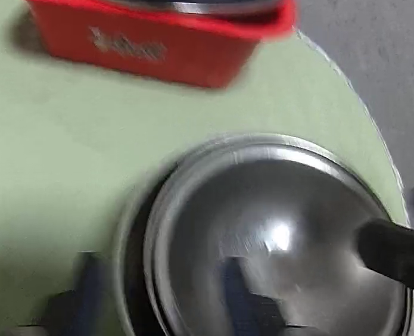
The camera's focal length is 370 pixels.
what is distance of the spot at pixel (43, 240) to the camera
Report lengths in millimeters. Approximately 266 millimeters
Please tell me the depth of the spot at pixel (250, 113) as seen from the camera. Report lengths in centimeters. Approximately 39.6 centimeters
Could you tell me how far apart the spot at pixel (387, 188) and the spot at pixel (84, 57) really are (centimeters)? Approximately 35.9 centimeters
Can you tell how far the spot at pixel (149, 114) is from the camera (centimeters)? Approximately 36.0 centimeters
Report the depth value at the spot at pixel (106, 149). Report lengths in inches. Approximately 12.9 inches
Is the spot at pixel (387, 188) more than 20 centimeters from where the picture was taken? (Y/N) Y
